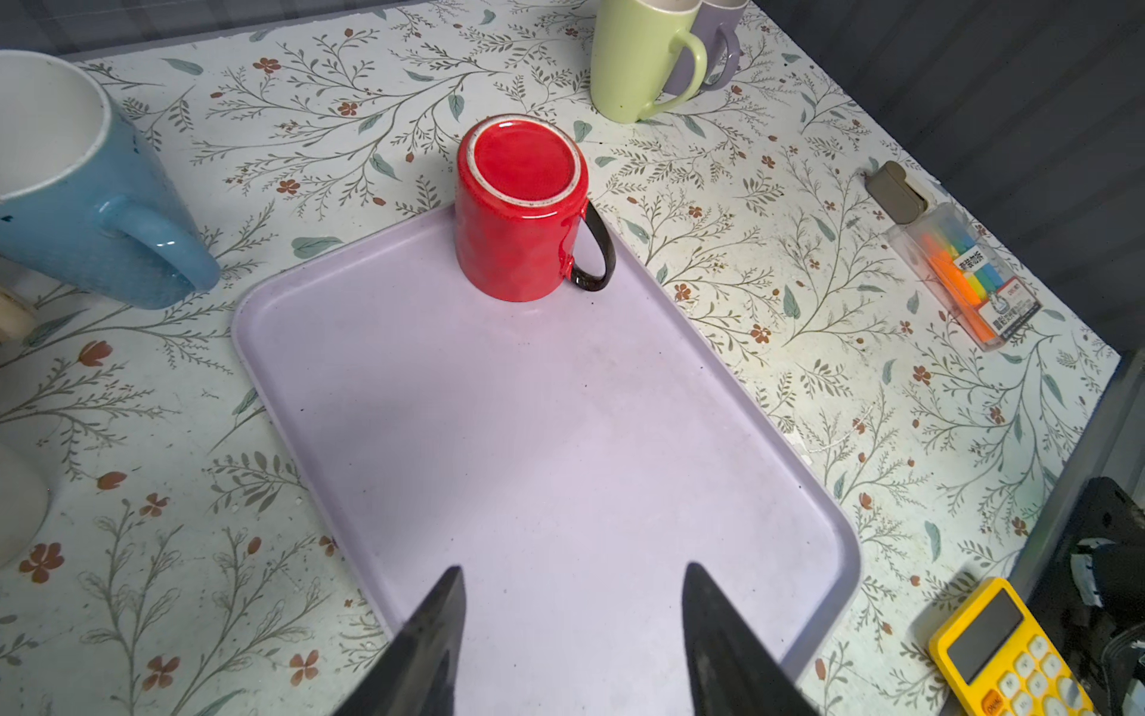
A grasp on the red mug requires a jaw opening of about 3.3 in.
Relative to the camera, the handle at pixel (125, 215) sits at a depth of 7.2 in.
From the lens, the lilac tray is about 10.6 in away.
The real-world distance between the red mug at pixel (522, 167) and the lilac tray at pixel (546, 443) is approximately 6.5 in.
